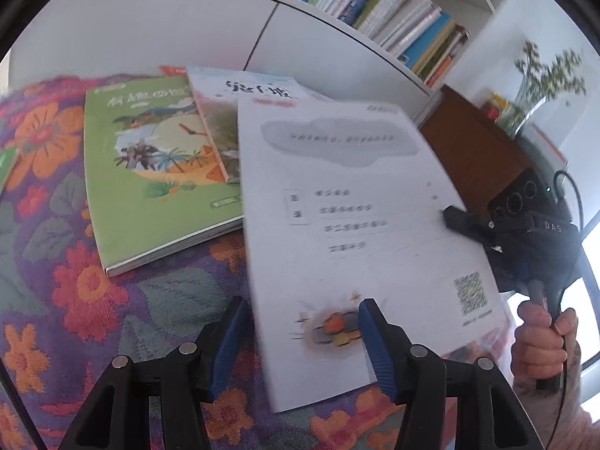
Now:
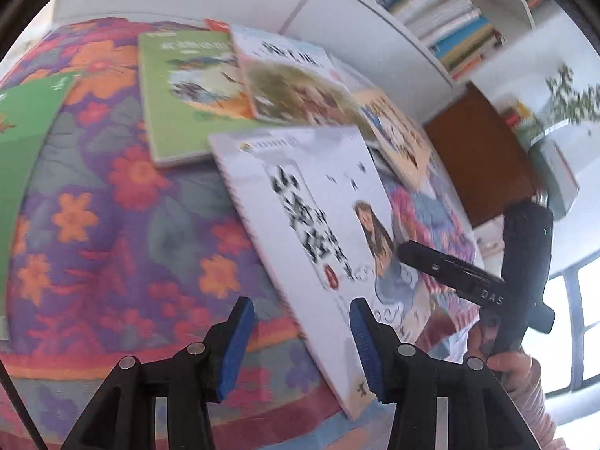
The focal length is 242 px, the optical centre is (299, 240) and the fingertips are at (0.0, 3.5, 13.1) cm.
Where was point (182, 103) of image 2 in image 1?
[131, 174]
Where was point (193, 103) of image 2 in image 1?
[145, 171]
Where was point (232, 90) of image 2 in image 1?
[193, 145]
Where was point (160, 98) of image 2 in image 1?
[105, 170]
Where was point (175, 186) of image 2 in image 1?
[136, 297]
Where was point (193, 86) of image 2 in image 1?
[144, 148]
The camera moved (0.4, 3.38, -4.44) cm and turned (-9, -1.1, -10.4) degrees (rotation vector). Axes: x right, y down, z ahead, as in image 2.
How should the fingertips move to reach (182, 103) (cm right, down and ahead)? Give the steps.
In image 1: (131, 174)
Lens distortion: large, but it has little effect on this depth
Without the rotation = (131, 174) rotated by (9, 1.1, 10.4) degrees = (146, 101)
Shift in x = 146 - 182 = -36 px
Pixels from centre = 146 - 299 = -153 px
Depth = (focal length · move right - pixels from centre · move ahead) / shift = (242 · 0.4 - (-153) · (-4.44)) / (-36) = (96.8 - 679.32) / (-36) = -582.52 / (-36) = 16.2 cm
Right of the camera ≈ -9.9 cm
Down from the camera ≈ -11.5 cm
Offset = (right, down, depth) - fingertips = (-9.9, -11.5, 16.2) - (0.0, 3.5, 13.1) = (-9.9, -15.0, 3.1) cm
Is that point where the fingertips would close? no
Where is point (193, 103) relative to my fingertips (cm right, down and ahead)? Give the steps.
In image 1: (145, 171)
Lens distortion: large, but it has little effect on this depth
Without the rotation = (145, 171) rotated by (9, 1.1, 10.4) degrees = (160, 100)
Shift in x = 160 - 193 = -33 px
Pixels from centre = 160 - 299 = -139 px
Depth = (focal length · move right - pixels from centre · move ahead) / shift = (242 · 0.4 - (-139) · (-4.44)) / (-33) = (96.8 - 617.16) / (-33) = -520.36 / (-33) = 15.8 cm
Right of the camera ≈ -8.6 cm
Down from the camera ≈ -11.1 cm
Offset = (right, down, depth) - fingertips = (-8.6, -11.1, 15.8) - (0.0, 3.5, 13.1) = (-8.6, -14.6, 2.7) cm
Is that point where the fingertips would close? no
